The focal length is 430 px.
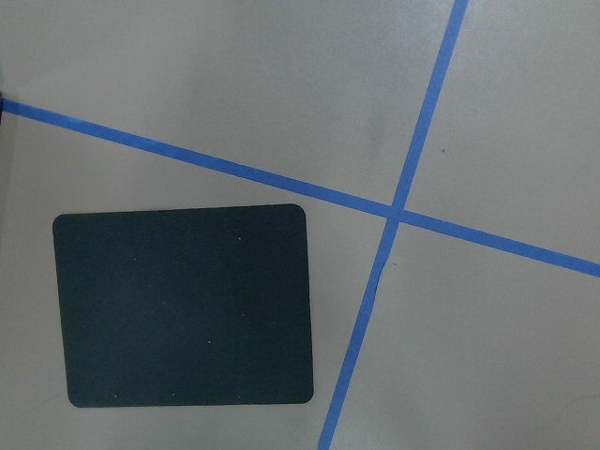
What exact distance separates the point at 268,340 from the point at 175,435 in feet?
0.38

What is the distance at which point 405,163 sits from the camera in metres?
0.34

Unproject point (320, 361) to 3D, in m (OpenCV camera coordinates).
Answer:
(0.016, 0.113, 0.354)

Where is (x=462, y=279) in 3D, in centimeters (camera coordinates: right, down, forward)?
(12.9, 4.5, 34.2)

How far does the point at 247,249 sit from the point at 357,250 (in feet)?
0.29

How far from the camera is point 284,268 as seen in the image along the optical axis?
0.35 meters

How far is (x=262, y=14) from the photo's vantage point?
33.2 centimetres

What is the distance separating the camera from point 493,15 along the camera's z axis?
323 mm

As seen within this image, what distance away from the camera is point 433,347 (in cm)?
34.8

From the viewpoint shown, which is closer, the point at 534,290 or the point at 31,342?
the point at 534,290

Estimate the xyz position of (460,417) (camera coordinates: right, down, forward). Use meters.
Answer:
(0.131, 0.159, 0.353)

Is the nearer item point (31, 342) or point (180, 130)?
point (180, 130)

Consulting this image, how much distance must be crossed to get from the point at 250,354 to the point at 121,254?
0.440 ft

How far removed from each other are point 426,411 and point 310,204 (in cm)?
19.3

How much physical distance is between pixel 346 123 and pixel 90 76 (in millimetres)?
206

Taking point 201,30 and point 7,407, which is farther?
point 7,407

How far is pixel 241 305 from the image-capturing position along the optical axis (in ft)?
1.16

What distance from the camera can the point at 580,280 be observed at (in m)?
0.34

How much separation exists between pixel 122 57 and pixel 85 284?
0.19 meters

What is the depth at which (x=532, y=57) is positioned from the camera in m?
0.32

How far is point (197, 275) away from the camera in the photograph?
35.2 centimetres
